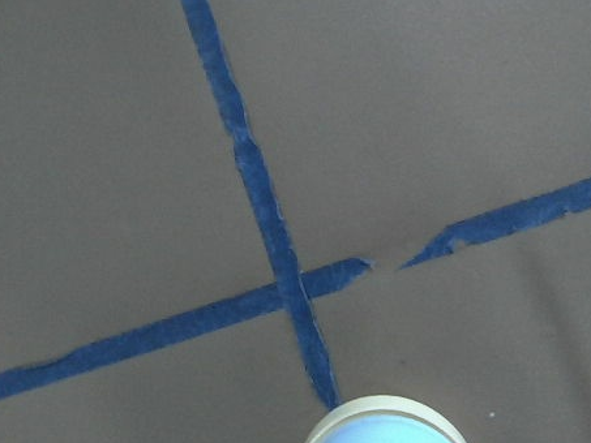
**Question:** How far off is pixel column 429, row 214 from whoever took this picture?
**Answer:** 0.217 m.

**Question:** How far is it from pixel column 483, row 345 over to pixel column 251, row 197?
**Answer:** 0.100 m.

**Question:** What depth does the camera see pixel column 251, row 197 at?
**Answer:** 0.227 m.

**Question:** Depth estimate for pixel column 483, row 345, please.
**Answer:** 0.213 m.

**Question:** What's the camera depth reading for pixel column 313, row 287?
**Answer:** 0.223 m.

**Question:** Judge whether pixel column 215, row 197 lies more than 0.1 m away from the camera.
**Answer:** Yes.

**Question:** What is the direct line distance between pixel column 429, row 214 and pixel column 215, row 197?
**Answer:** 0.080 m.

